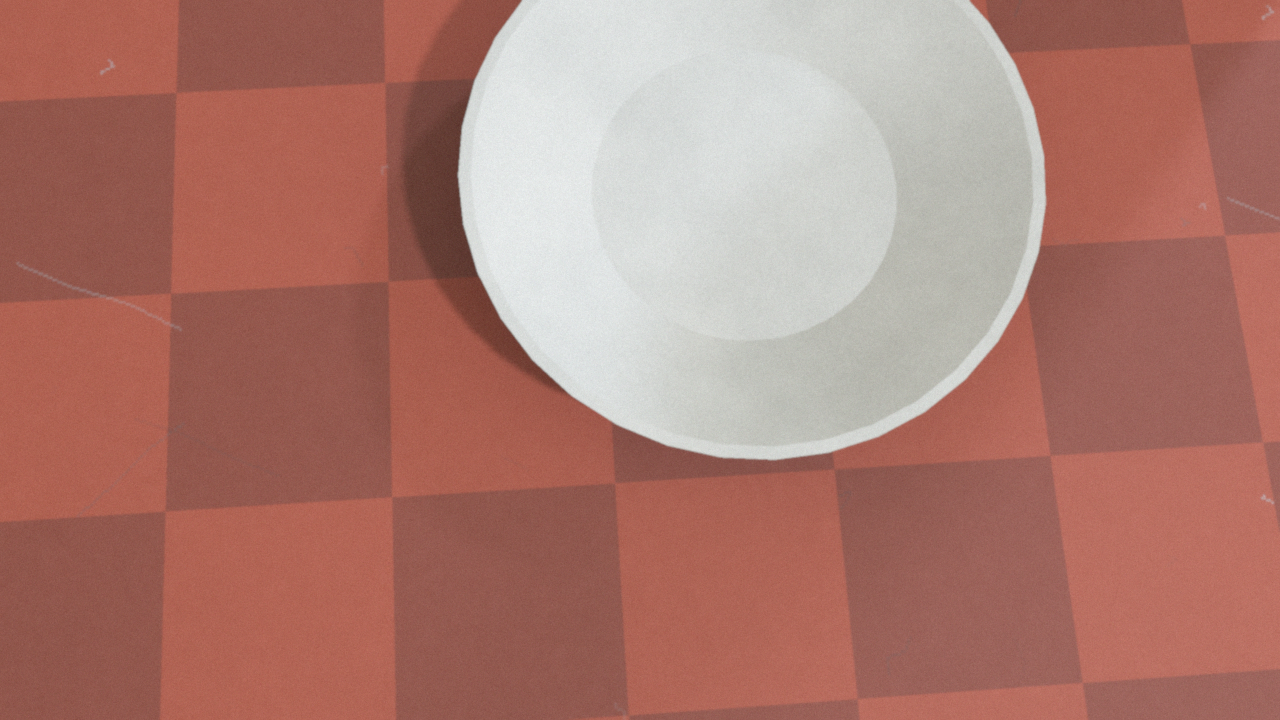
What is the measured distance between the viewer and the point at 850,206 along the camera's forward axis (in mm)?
256

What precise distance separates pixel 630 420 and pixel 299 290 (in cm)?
9.5

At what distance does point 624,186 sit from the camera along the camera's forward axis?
255 mm

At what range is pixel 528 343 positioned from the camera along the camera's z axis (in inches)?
9.01

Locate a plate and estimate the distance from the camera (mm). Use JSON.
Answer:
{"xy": [753, 210], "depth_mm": 255}

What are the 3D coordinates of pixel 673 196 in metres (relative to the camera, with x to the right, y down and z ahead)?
(0.009, -0.043, 0.255)

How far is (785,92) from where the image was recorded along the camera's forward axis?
0.857ft

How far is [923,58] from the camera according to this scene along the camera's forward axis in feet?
0.831

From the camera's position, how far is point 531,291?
9.27 inches

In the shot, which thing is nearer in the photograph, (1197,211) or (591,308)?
(591,308)

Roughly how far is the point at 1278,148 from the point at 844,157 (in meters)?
0.120

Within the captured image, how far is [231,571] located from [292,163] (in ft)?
0.347

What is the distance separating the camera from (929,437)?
249 millimetres

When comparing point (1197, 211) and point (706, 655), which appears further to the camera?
point (1197, 211)

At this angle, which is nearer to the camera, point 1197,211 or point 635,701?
point 635,701

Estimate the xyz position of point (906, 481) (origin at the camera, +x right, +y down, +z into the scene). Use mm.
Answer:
(67, 31, 247)

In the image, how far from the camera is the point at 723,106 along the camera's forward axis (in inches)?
10.24

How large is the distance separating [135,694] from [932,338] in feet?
0.686
